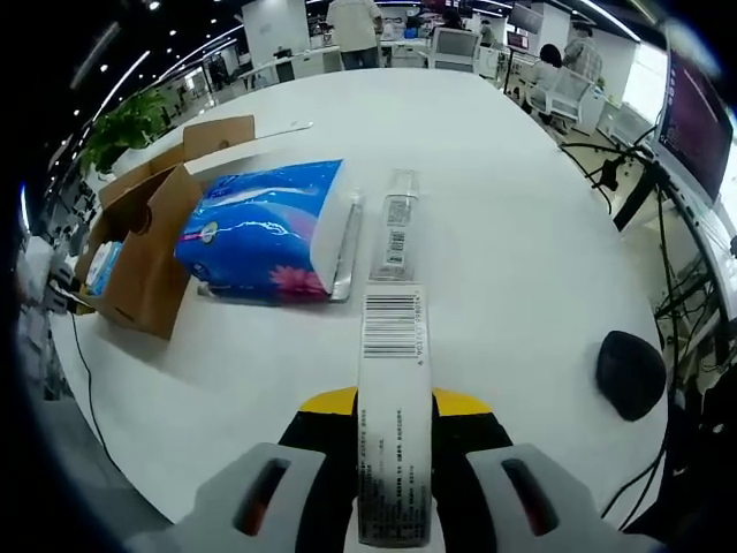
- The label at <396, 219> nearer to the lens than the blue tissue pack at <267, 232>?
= no
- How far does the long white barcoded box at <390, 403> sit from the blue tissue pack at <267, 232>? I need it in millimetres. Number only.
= 116
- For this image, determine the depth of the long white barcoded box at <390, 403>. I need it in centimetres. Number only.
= 8.4
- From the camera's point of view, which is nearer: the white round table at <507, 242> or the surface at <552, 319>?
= surface at <552, 319>
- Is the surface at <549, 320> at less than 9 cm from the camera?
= no
